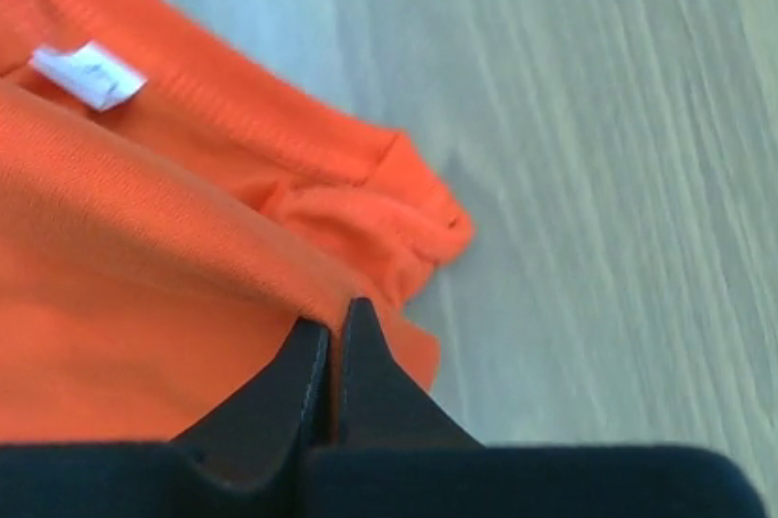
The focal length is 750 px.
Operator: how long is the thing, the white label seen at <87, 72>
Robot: About 0.029 meters.
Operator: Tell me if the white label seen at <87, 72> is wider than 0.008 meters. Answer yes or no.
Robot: yes
